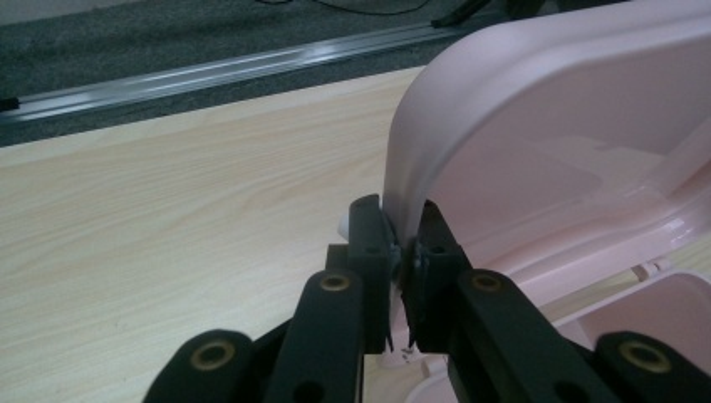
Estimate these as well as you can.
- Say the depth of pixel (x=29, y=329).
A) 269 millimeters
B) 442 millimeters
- A
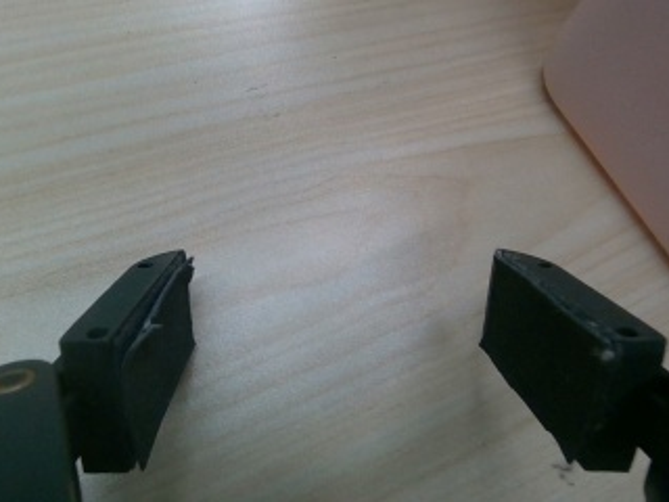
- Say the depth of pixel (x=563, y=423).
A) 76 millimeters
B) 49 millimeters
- A
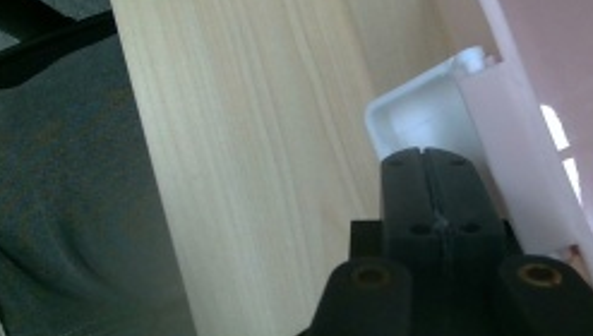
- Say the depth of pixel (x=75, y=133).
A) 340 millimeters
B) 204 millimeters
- A
